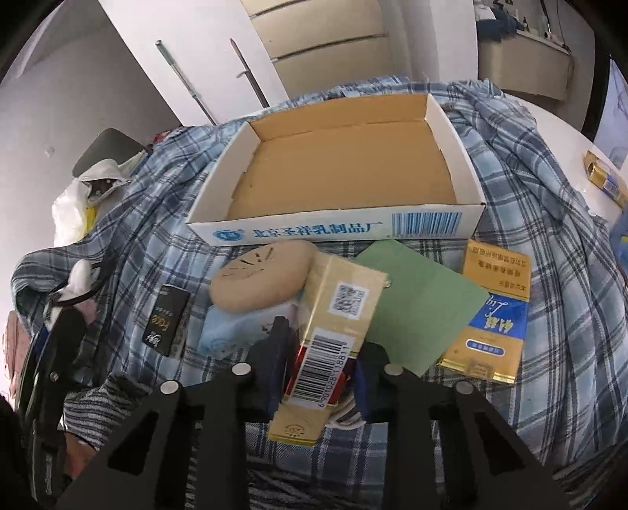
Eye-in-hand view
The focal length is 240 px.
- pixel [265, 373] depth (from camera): 79 millimetres
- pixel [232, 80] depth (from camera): 1194 millimetres
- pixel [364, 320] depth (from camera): 83 millimetres
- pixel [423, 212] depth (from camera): 143 millimetres
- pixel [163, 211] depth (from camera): 286 millimetres
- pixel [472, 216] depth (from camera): 135 millimetres
